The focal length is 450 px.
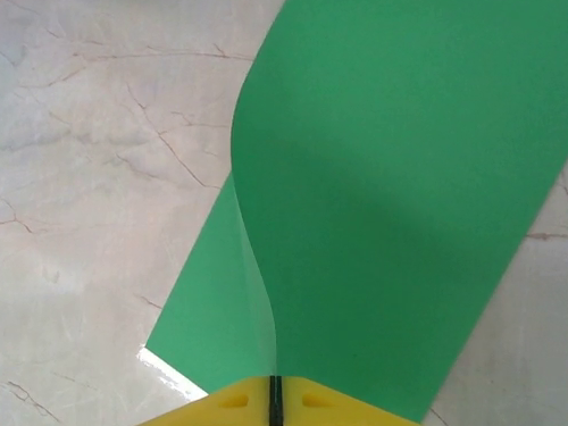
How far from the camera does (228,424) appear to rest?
68 mm

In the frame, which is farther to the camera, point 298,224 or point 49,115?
point 49,115

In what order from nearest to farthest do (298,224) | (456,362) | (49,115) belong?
(456,362), (298,224), (49,115)

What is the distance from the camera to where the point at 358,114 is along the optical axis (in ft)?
0.503

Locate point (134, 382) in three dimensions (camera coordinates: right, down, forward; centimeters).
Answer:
(-5.7, 6.5, 16.5)

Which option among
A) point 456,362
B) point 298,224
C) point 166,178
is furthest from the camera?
point 166,178

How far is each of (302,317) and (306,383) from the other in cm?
6.5

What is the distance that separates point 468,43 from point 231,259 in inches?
4.17

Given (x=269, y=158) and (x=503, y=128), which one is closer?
(x=503, y=128)

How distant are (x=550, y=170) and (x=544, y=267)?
28 mm

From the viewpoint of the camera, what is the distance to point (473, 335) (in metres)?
0.131

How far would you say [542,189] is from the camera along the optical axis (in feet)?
0.431

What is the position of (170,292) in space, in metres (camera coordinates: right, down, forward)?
(-0.043, 0.030, 0.166)

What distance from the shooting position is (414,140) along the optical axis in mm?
146

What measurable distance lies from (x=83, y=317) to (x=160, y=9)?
0.132 metres

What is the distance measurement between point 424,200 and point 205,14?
0.375 ft

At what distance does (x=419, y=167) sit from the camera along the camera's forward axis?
0.472 ft

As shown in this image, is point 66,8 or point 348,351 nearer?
point 348,351

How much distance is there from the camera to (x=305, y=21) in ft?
0.543

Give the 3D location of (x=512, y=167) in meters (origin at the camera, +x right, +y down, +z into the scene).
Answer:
(0.068, -0.013, 0.135)

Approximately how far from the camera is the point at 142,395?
0.163m

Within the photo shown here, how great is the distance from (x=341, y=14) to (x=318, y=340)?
11.4 cm

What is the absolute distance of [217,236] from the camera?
0.536ft
